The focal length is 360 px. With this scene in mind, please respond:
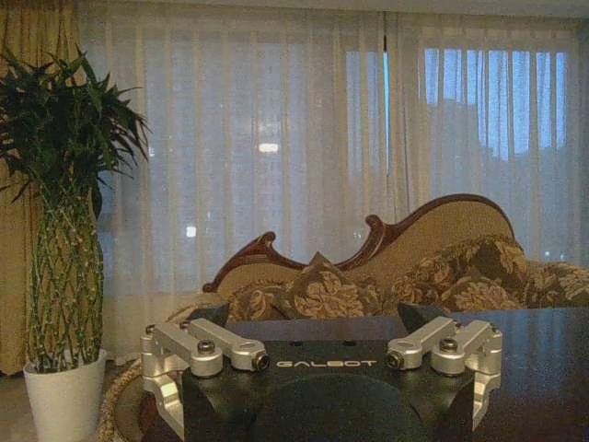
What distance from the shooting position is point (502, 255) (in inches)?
67.66

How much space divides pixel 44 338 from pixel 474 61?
10.374 ft

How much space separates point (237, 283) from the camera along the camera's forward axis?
5.973 feet

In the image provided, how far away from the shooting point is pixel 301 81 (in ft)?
8.220

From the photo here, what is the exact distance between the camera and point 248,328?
1.992 feet

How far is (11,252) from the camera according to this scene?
7.172 feet

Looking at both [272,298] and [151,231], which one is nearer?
[272,298]

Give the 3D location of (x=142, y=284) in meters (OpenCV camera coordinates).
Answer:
(-1.045, 0.399, 2.454)

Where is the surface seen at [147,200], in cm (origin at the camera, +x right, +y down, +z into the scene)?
(-100.1, -16.8, 243.9)

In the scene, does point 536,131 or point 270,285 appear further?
point 536,131

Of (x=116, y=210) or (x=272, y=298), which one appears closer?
(x=272, y=298)

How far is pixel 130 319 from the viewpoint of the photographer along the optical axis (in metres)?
2.443

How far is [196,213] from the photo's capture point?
8.154ft

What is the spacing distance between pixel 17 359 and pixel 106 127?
1.633 metres

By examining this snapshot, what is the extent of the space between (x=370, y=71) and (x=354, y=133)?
0.449 meters

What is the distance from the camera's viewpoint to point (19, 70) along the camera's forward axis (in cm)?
149.7

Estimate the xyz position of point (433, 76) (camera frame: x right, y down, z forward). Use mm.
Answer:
(1003, -1082, 2633)

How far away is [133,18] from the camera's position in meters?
2.361

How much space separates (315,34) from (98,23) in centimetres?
142.7

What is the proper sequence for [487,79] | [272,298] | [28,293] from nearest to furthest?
[272,298] < [28,293] < [487,79]

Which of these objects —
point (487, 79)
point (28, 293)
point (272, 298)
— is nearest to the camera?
point (272, 298)

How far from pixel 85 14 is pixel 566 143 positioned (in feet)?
11.482

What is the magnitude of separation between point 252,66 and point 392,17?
3.506 feet
